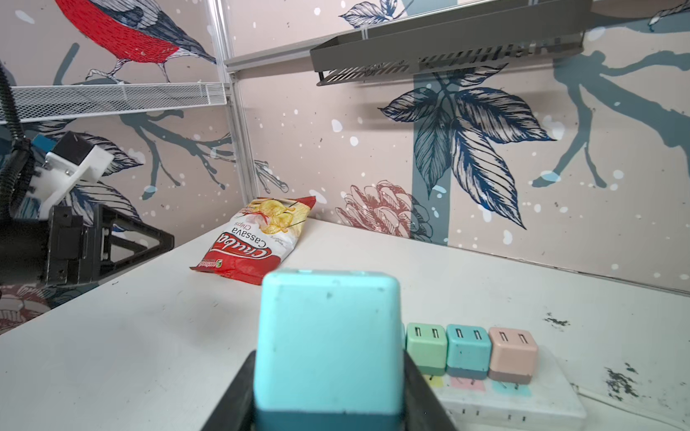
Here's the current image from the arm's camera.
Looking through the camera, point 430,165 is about 63.3 cm away.
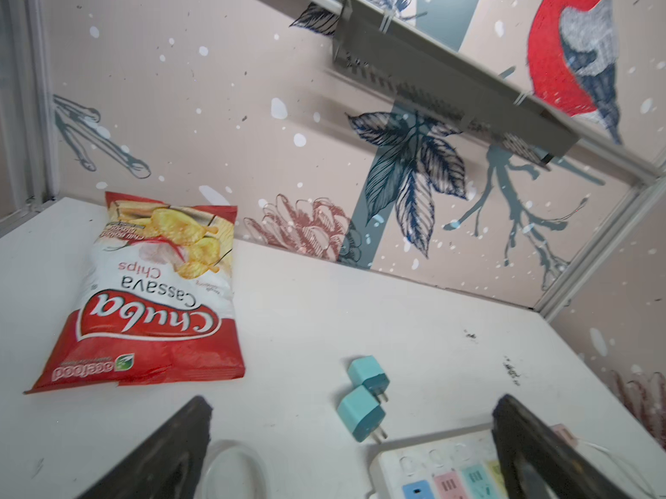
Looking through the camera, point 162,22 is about 44.3 cm away.
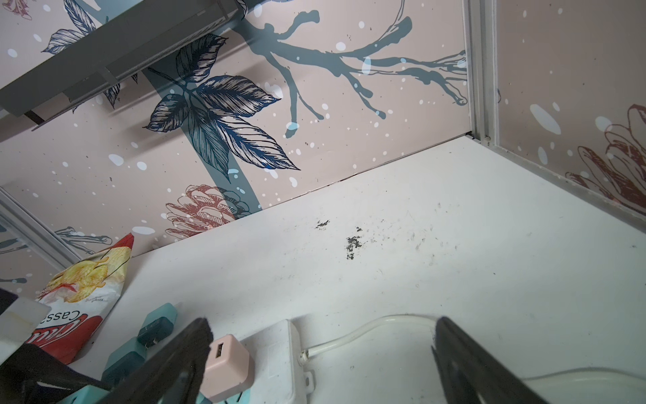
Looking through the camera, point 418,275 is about 27.2 cm away.
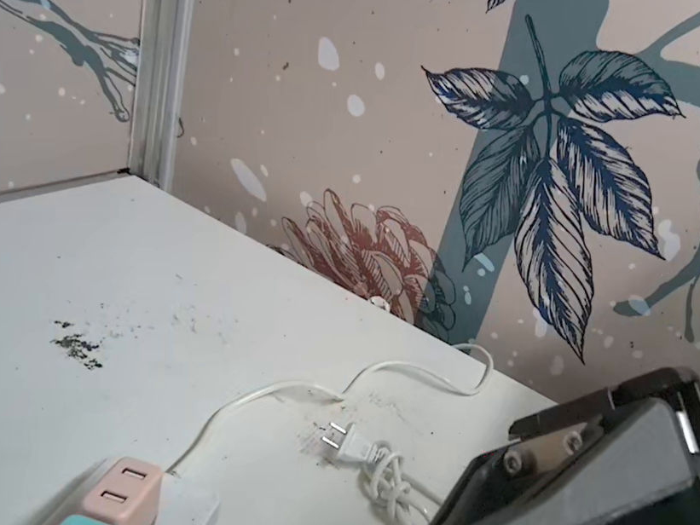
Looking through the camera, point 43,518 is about 40.7 cm away.
